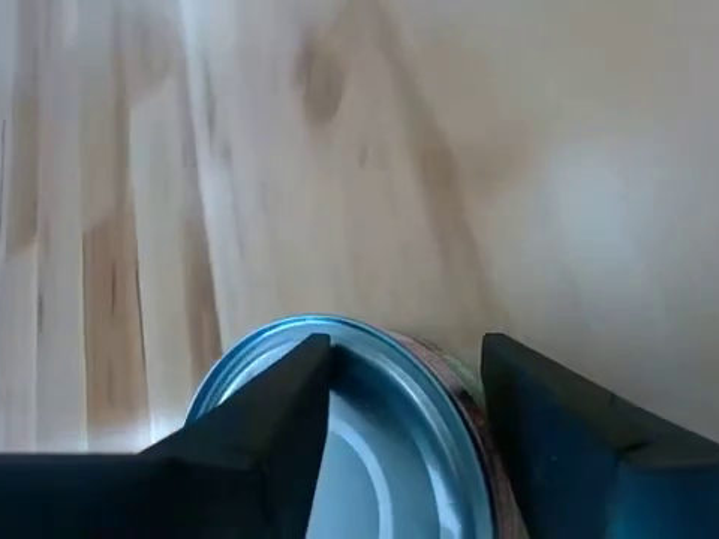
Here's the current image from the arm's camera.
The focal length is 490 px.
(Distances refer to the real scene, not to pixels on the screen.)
Q1. Distance of pixel (x=83, y=21) relative to pixel (x=622, y=333)?
A1. About 30.9 cm

Q2. Distance of pixel (x=601, y=448) relative to the lid at pixel (x=366, y=449)?
A2. About 5.0 cm

Q3. Distance of pixel (x=220, y=470) relative to pixel (x=149, y=322)?
A3. About 16.3 cm

Q4. Distance of pixel (x=89, y=181) relative to pixel (x=547, y=255)?
A4. About 21.8 cm

Q5. From where the camera stands, is pixel (x=601, y=448) or pixel (x=547, y=255) closer?
A5. Pixel (x=601, y=448)

Q6. Say the depth of the lid at pixel (x=366, y=449).
A6. About 9.9 cm

Q7. Which object has the greater depth, pixel (x=622, y=333) or pixel (x=89, y=181)?
A7. Pixel (x=89, y=181)

Q8. Who's farther from the camera here, pixel (x=149, y=322) or pixel (x=220, y=470)?
A8. Pixel (x=149, y=322)

